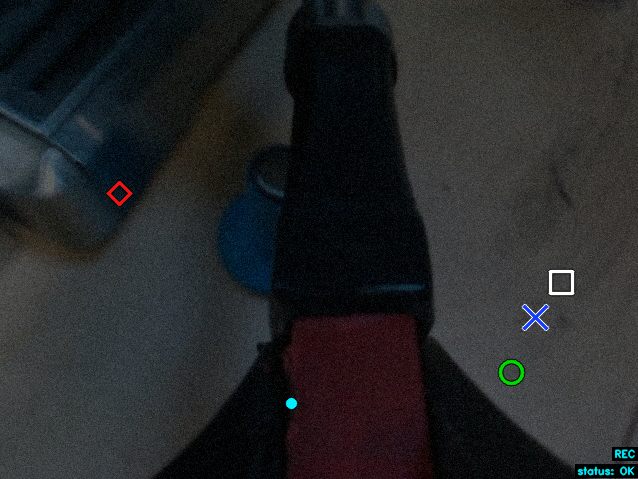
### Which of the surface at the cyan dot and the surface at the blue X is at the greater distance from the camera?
the surface at the blue X

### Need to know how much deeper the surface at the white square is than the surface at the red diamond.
41 mm

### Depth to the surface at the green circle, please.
271 mm

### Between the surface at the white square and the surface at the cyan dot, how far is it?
234 mm

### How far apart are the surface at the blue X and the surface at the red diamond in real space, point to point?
193 mm

